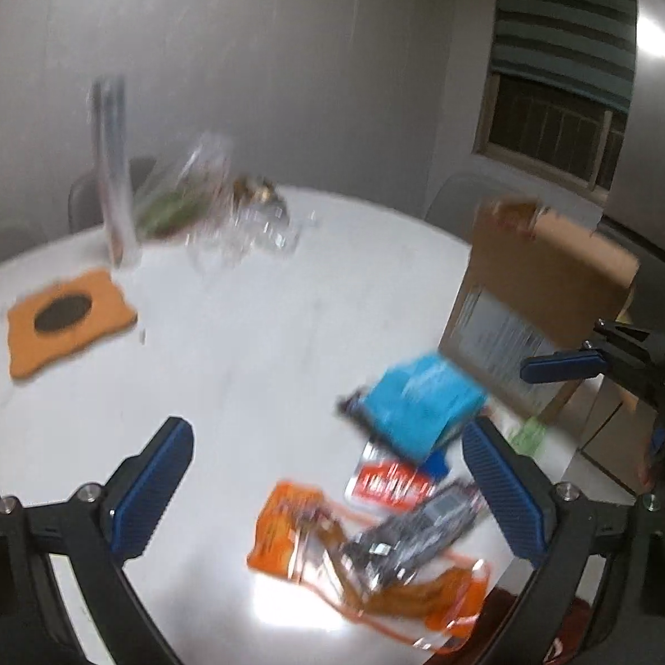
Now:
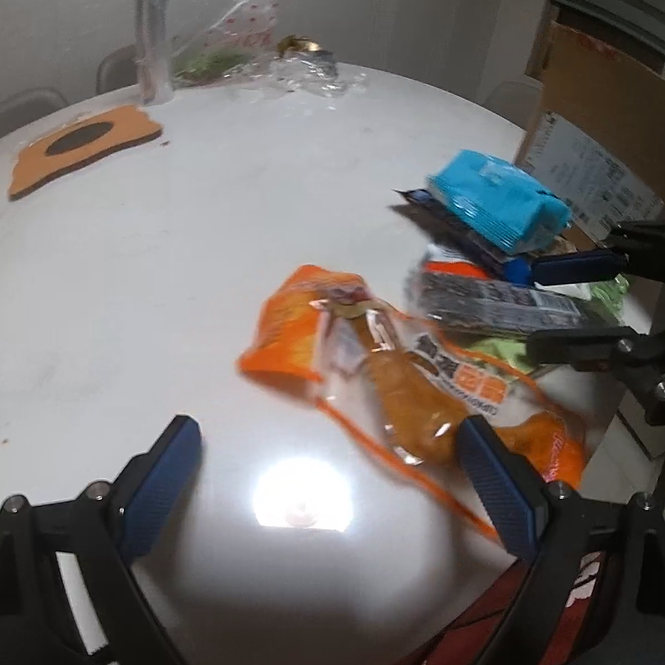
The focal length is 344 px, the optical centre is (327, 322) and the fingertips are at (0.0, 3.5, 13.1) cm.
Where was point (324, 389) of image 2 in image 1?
[302, 574]
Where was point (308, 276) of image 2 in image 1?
[281, 499]
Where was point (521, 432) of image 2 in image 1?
[434, 585]
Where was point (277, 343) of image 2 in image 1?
[270, 555]
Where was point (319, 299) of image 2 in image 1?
[293, 527]
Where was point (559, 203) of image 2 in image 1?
[472, 398]
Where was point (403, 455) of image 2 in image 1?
[355, 612]
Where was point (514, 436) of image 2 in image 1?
[428, 588]
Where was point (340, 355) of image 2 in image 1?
[310, 553]
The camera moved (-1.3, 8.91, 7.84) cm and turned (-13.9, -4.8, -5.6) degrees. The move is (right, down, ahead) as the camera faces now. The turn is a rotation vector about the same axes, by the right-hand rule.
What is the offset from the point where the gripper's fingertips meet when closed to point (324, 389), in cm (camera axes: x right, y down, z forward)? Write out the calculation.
Match in image 1: (302, 574)
Lens distortion: too large to triangulate
Depth by eye ≈ 14.4 cm
Right of the camera = (x − centre x) × depth / focal length = (324 − 327) × 14.4 / 344 = -0.1 cm
Down from the camera = (y − centre y) × depth / focal length = (389 − 322) × 14.4 / 344 = 2.8 cm
From the fingertips = (right, down, depth) − fingertips = (-0.1, 2.8, 14.4) − (0.0, 3.5, 13.1) = (-0.1, -0.7, 1.3) cm
Between the fingers? maybe
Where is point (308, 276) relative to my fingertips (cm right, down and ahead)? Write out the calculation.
Match in image 1: (281, 499)
Lens distortion: too large to triangulate
Depth by eye ≈ 17.2 cm
Right of the camera = (x − centre x) × depth / focal length = (308 − 327) × 17.2 / 344 = -1.0 cm
Down from the camera = (y − centre y) × depth / focal length = (276 − 322) × 17.2 / 344 = -2.3 cm
From the fingertips = (right, down, depth) − fingertips = (-1.0, -2.3, 17.2) − (0.0, 3.5, 13.1) = (-1.0, -5.8, 4.1) cm
Between the fingers? no
